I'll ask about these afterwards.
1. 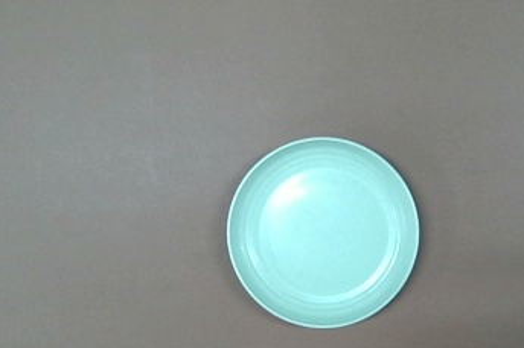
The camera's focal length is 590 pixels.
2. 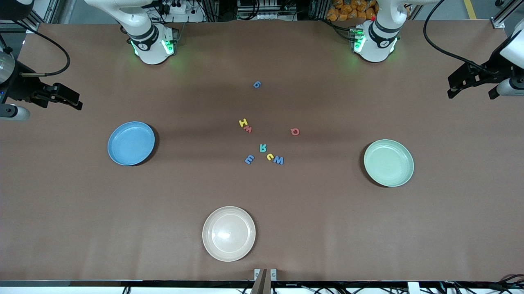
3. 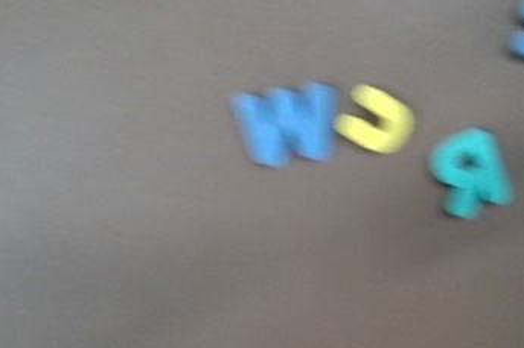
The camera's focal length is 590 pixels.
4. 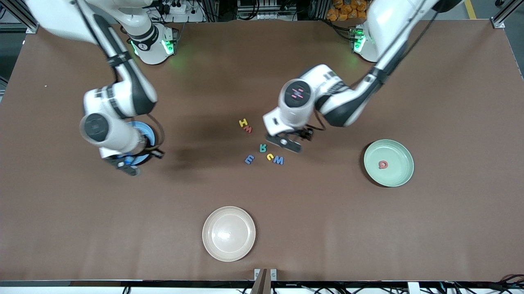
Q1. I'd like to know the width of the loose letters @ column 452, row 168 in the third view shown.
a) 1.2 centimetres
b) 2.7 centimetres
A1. b) 2.7 centimetres

